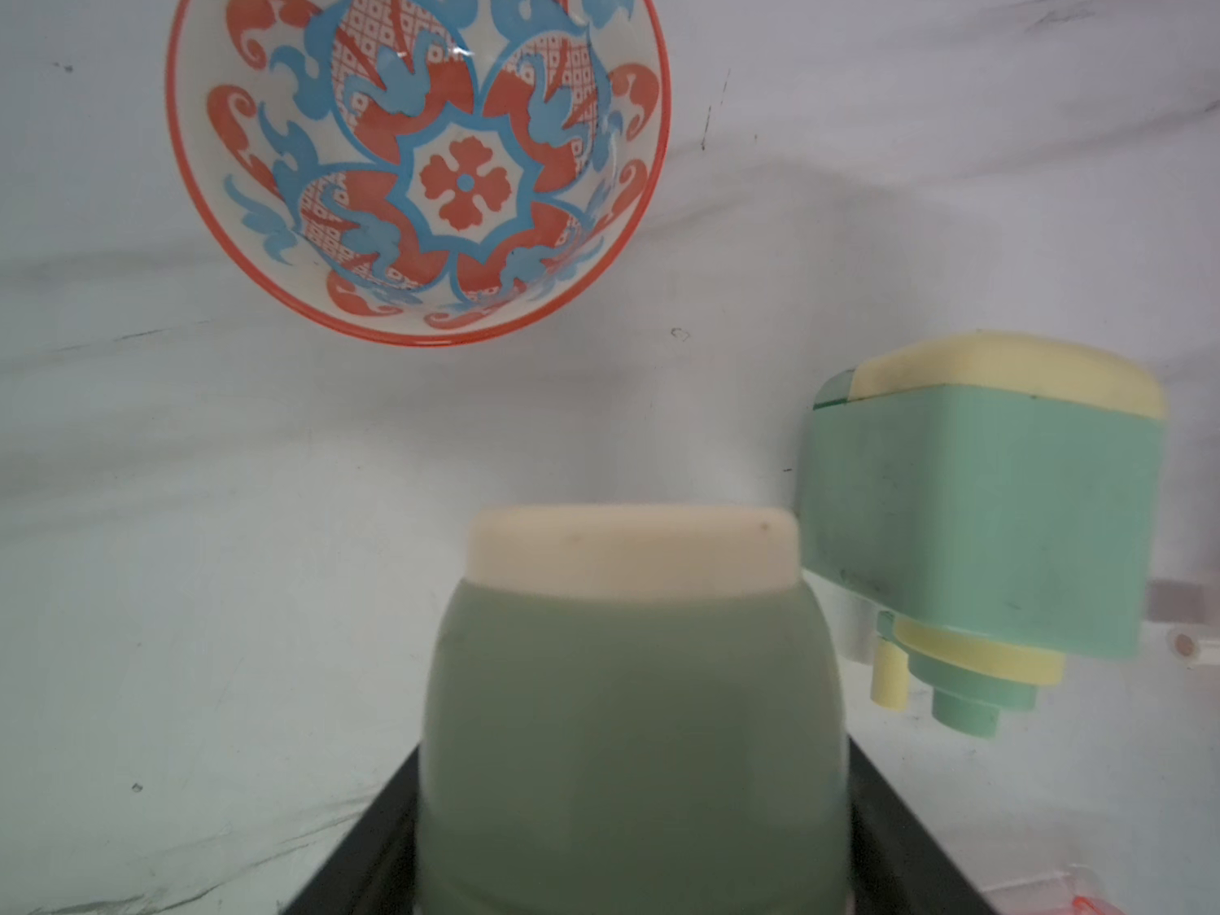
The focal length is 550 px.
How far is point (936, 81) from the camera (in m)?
0.21
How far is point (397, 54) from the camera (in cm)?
16.7
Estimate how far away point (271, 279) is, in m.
0.13
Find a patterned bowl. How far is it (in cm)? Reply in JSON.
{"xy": [422, 131], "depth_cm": 17.7}
